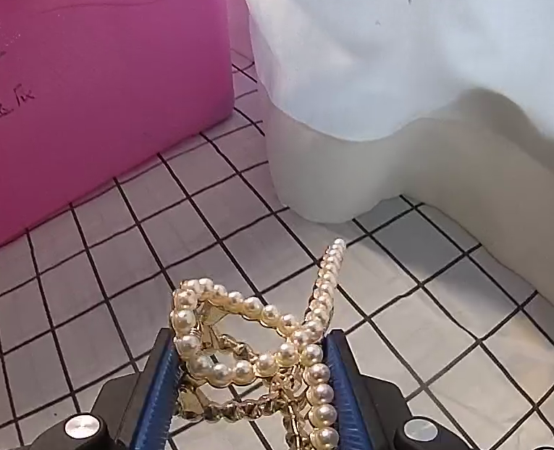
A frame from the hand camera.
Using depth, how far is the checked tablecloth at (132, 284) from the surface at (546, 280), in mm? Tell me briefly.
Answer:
Straight line: 249 mm.
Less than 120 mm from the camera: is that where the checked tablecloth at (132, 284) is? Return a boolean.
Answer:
false
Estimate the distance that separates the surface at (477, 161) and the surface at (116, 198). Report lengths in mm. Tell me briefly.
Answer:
My estimate is 246 mm.
